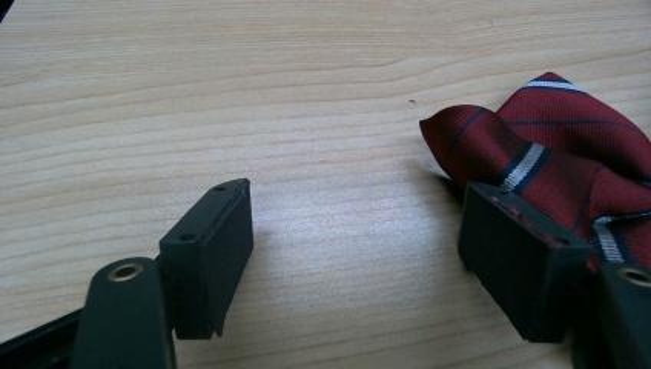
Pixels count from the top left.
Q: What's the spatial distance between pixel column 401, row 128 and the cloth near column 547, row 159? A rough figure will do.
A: 2 inches
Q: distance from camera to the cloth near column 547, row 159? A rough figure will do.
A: 4 inches
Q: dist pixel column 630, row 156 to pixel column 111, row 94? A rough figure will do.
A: 8 inches
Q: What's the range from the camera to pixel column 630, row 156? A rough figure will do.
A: 4 inches
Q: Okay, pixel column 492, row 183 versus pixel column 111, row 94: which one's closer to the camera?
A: Pixel column 492, row 183
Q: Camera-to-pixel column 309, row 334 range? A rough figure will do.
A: 4 inches
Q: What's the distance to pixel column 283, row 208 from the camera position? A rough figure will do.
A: 4 inches
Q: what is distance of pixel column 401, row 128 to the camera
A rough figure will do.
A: 5 inches
